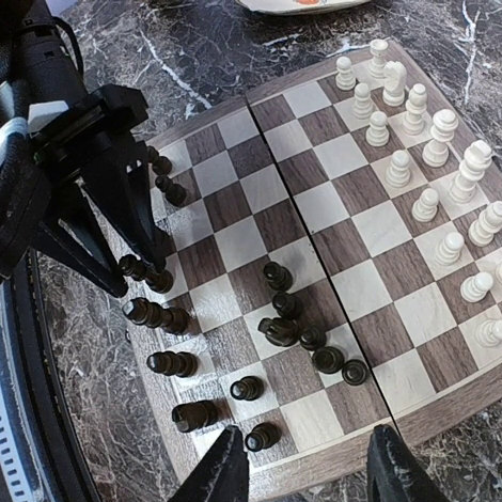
- the dark pawn located at x=265, y=435 left-right offset from the gripper axis: 0.024 m left
- side shift to align with the board located at x=279, y=171: 0.020 m left
- gripper approach distance the board located at x=279, y=171: 0.194 m
